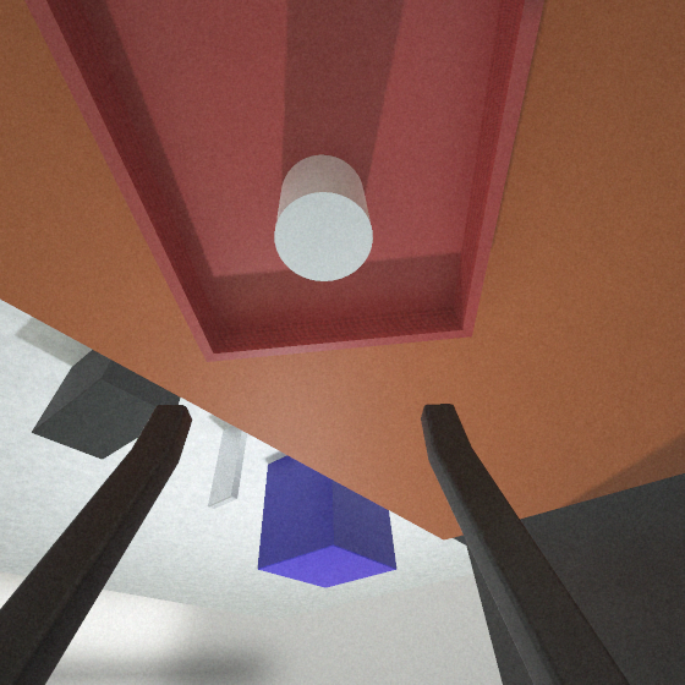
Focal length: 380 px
the cap seen at (323, 219) range from camera:
12 centimeters.
pixel (570, 166) observed depth:
14 centimeters.
true distance the tray seen at (281, 100) to pixel (655, 651):
54 centimeters.
depth diff pixel (655, 651) - pixel (624, 64):
24 centimeters.
viewer distance to the tray seen at (281, 100):
12 centimeters.
